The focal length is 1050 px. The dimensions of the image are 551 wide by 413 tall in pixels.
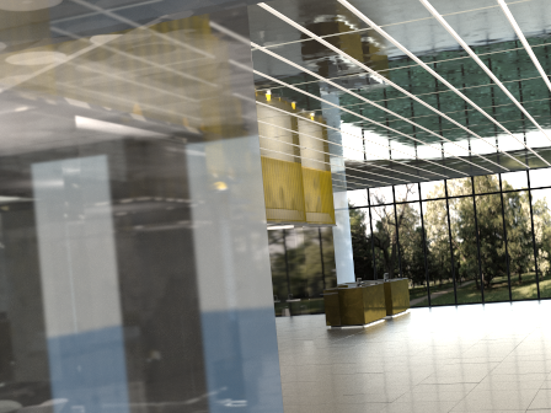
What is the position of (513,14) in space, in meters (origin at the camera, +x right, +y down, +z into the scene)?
(3.33, -2.70, 15.66)

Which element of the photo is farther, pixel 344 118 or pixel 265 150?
pixel 265 150

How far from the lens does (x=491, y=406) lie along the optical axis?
58.1 feet

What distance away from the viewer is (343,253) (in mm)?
49883

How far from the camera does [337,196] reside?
164 feet

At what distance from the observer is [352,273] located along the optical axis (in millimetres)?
51051

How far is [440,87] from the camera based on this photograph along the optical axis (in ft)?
71.9

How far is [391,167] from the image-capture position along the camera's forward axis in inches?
1605

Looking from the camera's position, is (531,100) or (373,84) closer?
(373,84)

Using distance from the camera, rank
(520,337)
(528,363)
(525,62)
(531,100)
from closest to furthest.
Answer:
(525,62)
(528,363)
(531,100)
(520,337)

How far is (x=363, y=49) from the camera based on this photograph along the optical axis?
17053mm

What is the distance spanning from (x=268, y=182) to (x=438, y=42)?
595 inches

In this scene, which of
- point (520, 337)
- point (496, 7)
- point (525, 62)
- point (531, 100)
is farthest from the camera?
point (520, 337)

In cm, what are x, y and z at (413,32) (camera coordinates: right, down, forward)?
(202, -256, 1616)

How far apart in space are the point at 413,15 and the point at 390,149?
61.3ft

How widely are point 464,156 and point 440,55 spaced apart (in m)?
21.0

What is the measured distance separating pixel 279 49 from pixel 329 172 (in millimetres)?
23601

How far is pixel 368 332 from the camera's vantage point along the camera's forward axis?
36.8 meters

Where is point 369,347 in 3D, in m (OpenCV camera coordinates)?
(2.68, 4.11, 30.85)

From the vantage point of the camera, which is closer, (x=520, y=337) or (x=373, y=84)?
(x=373, y=84)

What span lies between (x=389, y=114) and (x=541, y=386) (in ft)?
26.6

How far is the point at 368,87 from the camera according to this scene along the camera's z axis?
20929mm

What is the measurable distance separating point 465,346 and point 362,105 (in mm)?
8875
